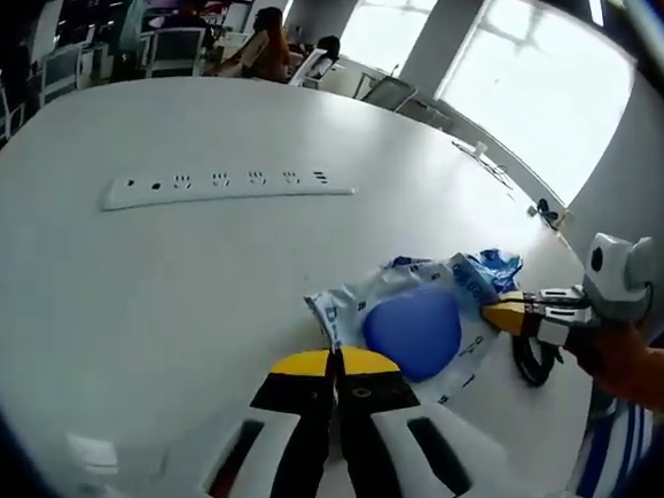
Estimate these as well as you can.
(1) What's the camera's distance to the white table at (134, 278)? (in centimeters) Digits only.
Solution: 13
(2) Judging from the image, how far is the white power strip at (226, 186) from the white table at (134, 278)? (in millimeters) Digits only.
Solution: 136
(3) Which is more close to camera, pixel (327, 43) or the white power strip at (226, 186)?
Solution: white power strip at (226, 186)
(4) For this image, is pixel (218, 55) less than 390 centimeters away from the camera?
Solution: yes
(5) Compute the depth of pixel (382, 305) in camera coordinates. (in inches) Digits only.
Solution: 7
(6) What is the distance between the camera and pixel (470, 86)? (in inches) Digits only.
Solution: 69
